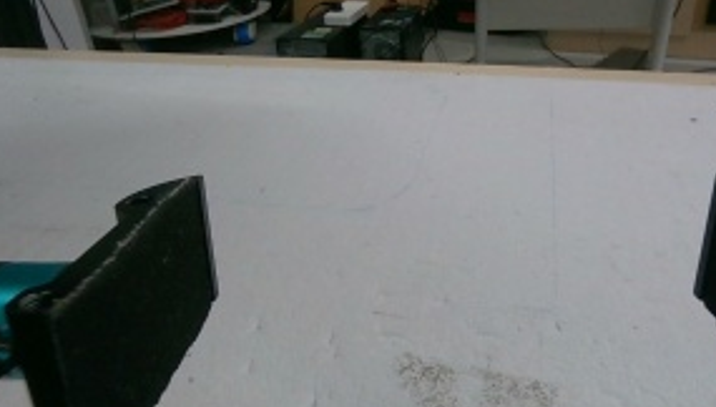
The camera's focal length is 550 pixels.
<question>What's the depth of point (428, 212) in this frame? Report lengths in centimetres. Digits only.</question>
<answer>27.6</answer>
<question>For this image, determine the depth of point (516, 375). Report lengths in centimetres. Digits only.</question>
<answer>18.6</answer>
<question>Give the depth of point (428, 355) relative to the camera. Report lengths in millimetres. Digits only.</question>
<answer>197</answer>
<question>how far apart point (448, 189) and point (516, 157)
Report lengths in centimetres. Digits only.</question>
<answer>5.5</answer>
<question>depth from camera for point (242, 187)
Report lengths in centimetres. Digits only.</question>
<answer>31.2</answer>
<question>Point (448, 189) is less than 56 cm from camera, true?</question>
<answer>yes</answer>
